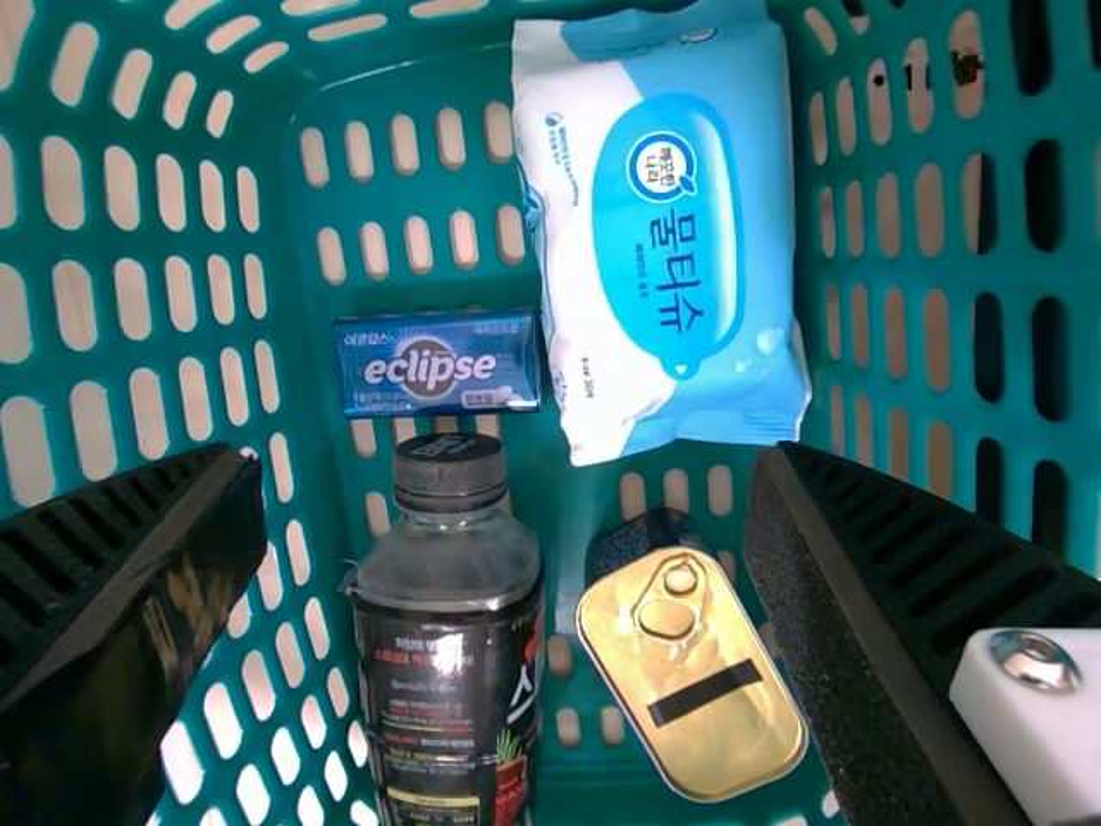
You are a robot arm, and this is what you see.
<question>Please, the length of the small blue packet, in centimeters? No need to be exact. Don't use digits.</question>
<answer>seven centimetres</answer>
<question>Let me know whether the small blue packet exceeds 5 centimetres in width.</question>
<answer>no</answer>
<question>Along the viewing direction, how far away is the small blue packet, in centimeters? No need to be exact. Don't use digits.</question>
<answer>twenty-five centimetres</answer>
